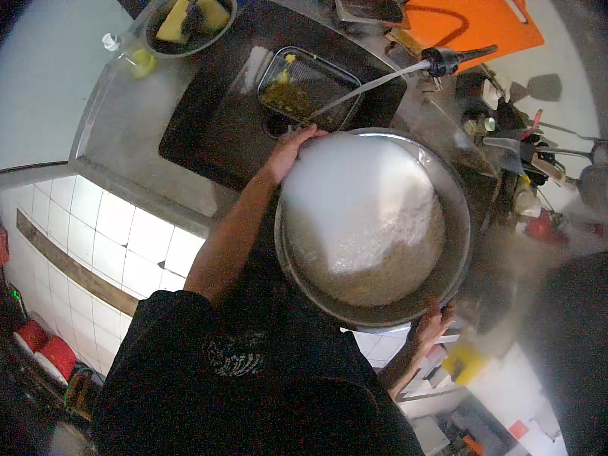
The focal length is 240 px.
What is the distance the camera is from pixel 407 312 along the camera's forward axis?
470mm

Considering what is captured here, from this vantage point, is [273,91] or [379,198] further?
[273,91]

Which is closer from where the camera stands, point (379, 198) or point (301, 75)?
point (379, 198)

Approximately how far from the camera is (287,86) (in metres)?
0.646

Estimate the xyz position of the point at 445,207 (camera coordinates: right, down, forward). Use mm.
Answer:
(318, -45, 457)

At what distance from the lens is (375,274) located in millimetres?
467

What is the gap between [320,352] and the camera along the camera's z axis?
0.349 m

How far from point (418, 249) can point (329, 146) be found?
0.281 metres

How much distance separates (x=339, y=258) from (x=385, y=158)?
22.2 centimetres

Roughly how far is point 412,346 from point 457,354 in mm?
2227

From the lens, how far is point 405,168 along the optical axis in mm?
440

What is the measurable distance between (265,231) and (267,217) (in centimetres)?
2.5

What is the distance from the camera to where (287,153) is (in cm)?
41.4

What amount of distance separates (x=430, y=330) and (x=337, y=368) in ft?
0.567

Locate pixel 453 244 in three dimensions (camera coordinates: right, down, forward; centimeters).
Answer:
(33.6, 3.9, 44.9)

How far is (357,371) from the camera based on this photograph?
0.345 metres

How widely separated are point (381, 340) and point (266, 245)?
1.917 m

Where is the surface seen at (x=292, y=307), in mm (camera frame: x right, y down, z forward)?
(-19, 132, 373)

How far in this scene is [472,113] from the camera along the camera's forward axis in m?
0.523

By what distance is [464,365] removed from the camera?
173.6 centimetres
